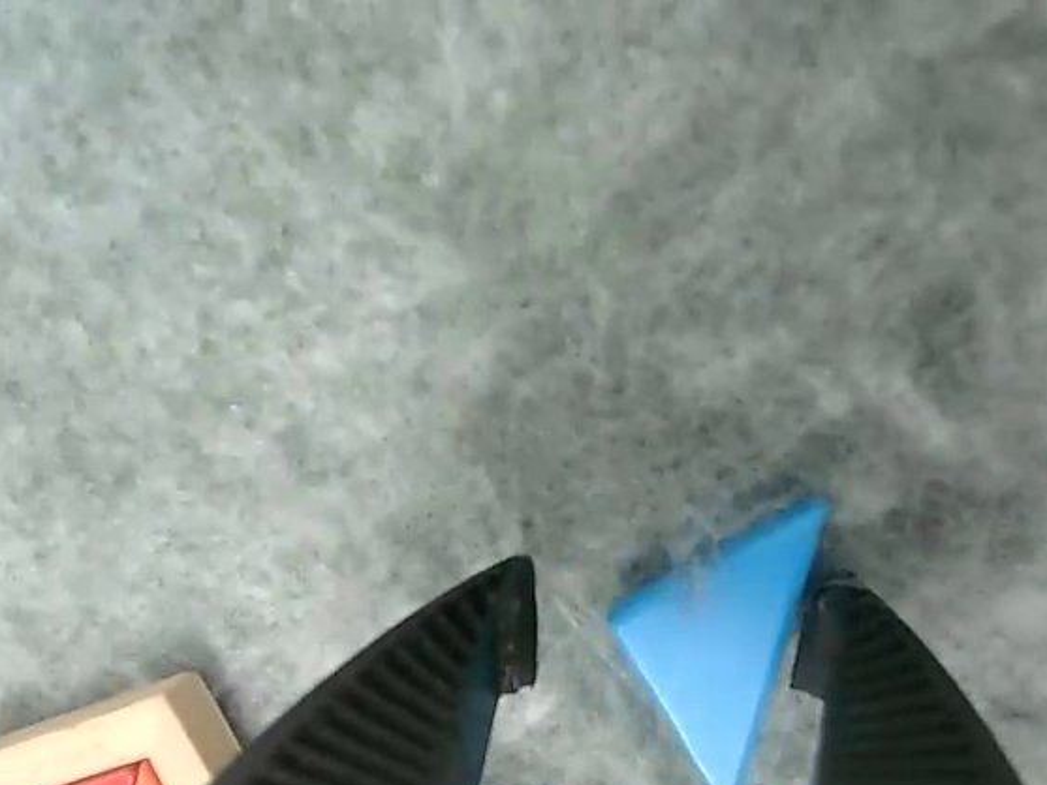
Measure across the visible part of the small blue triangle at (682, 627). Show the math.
True size ≈ 2.5 cm
Endpoints: (612, 606), (781, 658)
Apparent size = √((781 - 612)² + (658 - 606)²) = 177 px
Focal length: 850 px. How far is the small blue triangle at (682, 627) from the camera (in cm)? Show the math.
Depth = focal length × true size / apparent size = 850 × 2.5 / 177 = 12.0 cm
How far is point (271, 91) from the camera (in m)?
0.118
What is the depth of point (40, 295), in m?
0.133
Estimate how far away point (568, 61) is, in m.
0.109
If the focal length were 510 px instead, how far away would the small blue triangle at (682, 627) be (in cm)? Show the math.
Depth = focal length × true size / apparent size = 510 × 2.5 / 177 = 7.2 cm
